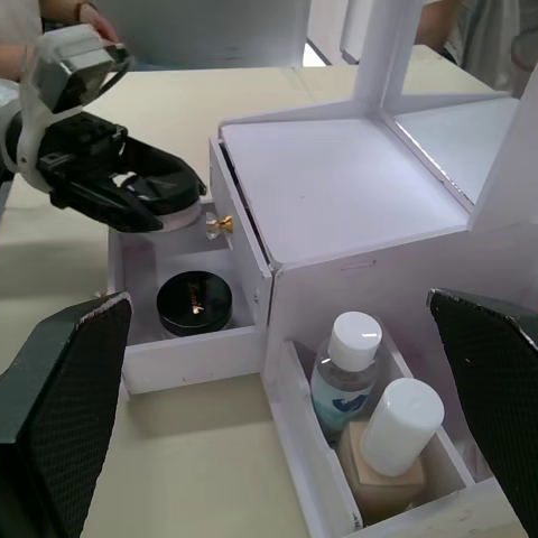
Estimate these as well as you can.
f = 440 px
<question>Down or up in the picture: which way must the beige bottle go to end up at the round black-lidded compact?</question>
<answer>up</answer>
<question>When the beige bottle is the comparison point, does the round black-lidded compact sit closer to the camera or farther from it?</question>
<answer>farther</answer>
<question>Which horizontal direction in the frame leads the round black-lidded compact to the beige bottle?</question>
<answer>right</answer>
<question>Fingers open to 8 centimeters. Is the beige bottle too wide for them? Yes or no?</question>
<answer>No.</answer>
